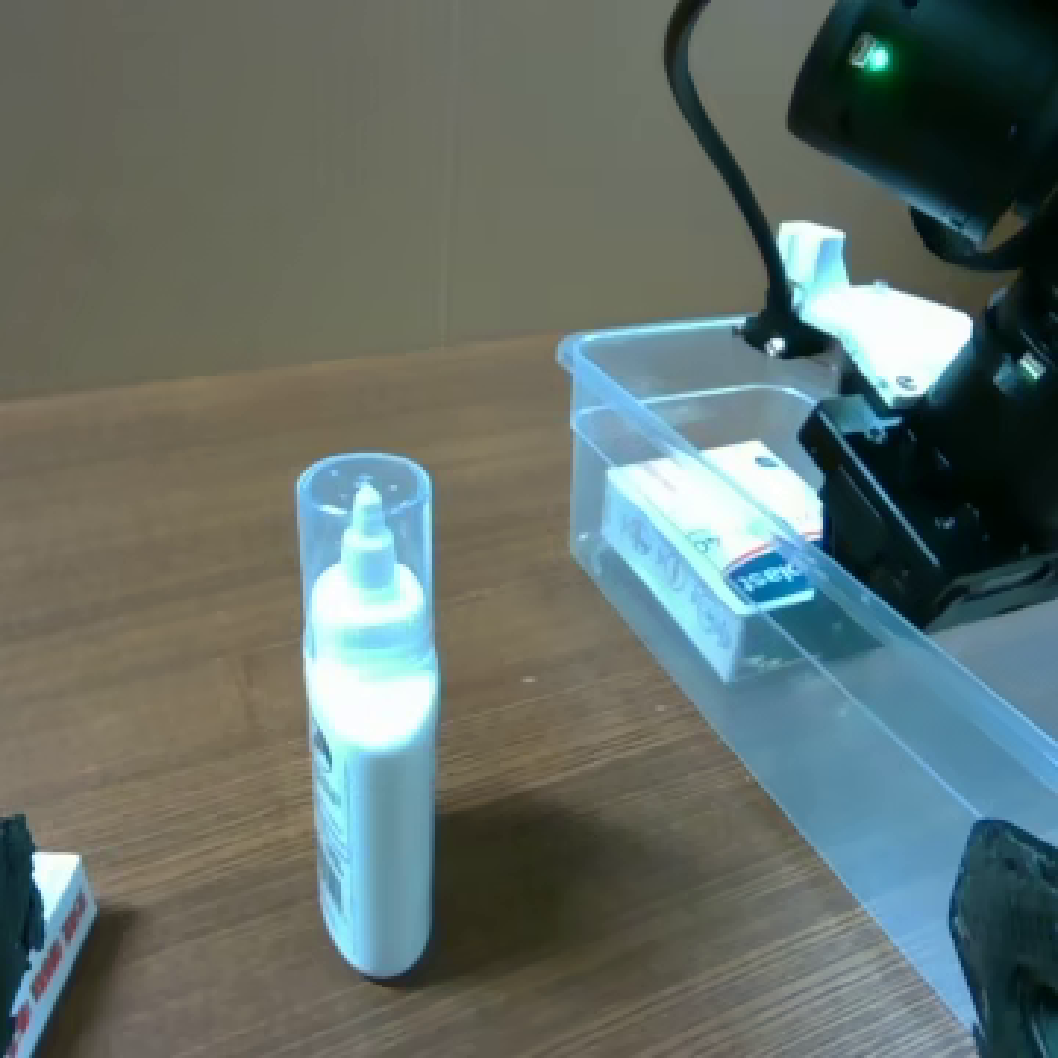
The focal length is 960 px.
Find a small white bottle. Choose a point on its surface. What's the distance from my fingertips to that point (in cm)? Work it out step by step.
Where the fingertips would meet: at (490, 869), depth ≈ 9.5 cm
Small white bottle: at (365, 498), depth ≈ 20.0 cm
Forward = object depth − fingertip depth = 20.0 − 9.5 = 10.5 cm
Right of the fingertips ≈ -2.7 cm
Down from the fingertips ≈ -4.1 cm
Straight-line distance = √(forward² + right² + down²) = √(10.5² + (-2.7)² + (-4.1)²) = 11.6 cm
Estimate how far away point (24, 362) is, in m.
0.54
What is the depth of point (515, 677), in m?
0.36
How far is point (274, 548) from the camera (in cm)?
43.3
